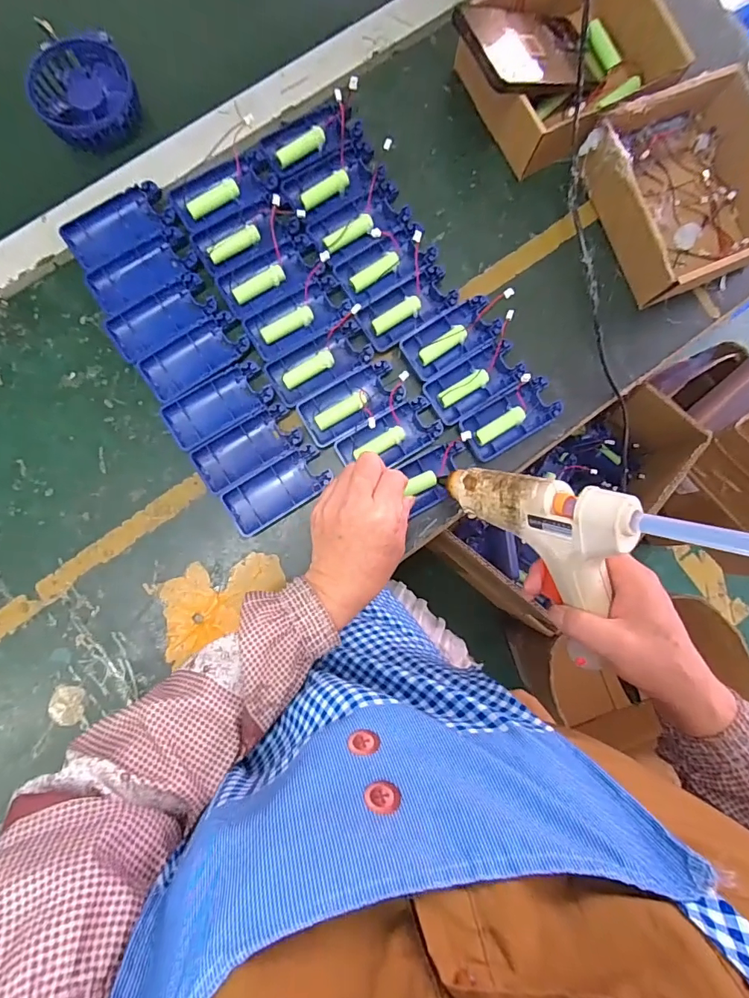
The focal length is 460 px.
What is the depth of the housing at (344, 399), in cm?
41.6
